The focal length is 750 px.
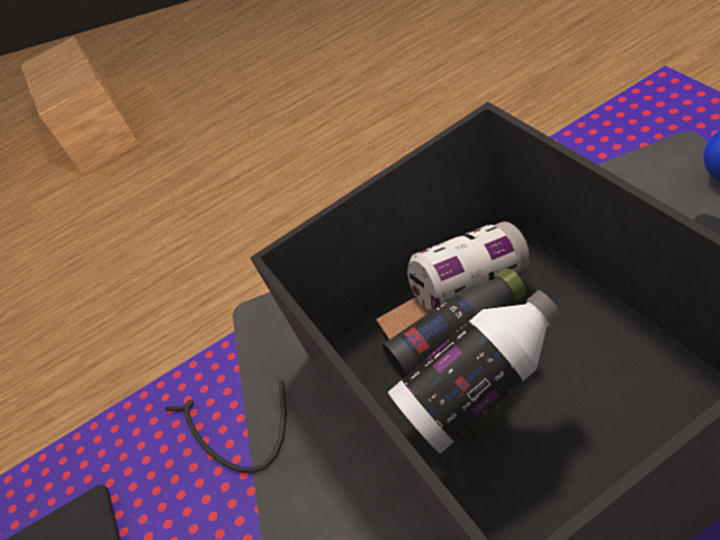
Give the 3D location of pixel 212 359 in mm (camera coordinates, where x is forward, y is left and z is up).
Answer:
(897, 178, -108)

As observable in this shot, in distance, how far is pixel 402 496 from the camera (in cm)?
70.4

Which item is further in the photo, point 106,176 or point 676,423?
point 106,176

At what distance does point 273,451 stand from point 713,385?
431 mm

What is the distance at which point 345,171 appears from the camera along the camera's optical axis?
6.906 ft

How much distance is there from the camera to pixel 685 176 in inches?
34.03

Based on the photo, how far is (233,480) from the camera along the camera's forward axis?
77.3cm

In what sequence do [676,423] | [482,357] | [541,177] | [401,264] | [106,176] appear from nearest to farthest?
1. [482,357]
2. [676,423]
3. [541,177]
4. [401,264]
5. [106,176]

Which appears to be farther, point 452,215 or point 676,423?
point 452,215

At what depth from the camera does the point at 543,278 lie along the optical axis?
82.3 centimetres

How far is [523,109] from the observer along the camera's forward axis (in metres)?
2.050

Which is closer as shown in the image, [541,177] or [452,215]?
[541,177]

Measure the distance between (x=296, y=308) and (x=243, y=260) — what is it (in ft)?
4.390

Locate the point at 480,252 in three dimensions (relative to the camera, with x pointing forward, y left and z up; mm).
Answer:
(753, -122, 18)

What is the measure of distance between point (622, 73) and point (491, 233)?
1.468m

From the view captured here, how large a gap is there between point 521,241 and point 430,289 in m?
0.112

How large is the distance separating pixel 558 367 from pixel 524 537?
176 mm

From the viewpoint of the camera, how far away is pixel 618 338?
0.744 metres

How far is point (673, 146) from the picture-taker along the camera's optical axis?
901 mm

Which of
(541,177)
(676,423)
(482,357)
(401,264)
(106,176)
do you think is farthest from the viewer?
(106,176)

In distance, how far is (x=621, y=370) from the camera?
0.719 meters

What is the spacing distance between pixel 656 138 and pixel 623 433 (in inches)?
16.30

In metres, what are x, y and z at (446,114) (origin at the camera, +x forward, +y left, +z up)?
(2.143, -0.247, 0.448)
